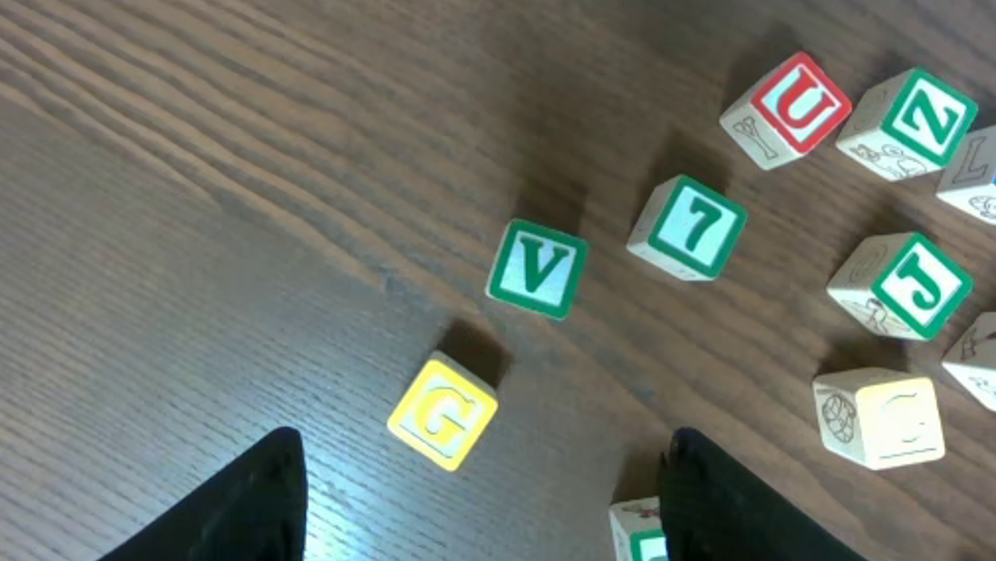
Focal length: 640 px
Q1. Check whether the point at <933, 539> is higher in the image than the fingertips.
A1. no

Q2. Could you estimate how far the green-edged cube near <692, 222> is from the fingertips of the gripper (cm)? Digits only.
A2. 16.6

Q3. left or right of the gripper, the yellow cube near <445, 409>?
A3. left

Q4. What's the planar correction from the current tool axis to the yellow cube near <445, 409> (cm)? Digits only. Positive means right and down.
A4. -1.1, 8.2

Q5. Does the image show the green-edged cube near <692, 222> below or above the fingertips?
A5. above

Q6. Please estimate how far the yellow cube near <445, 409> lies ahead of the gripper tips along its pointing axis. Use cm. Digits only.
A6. 10.8

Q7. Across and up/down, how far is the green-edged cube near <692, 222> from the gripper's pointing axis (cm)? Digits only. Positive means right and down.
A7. 7.9, 2.6

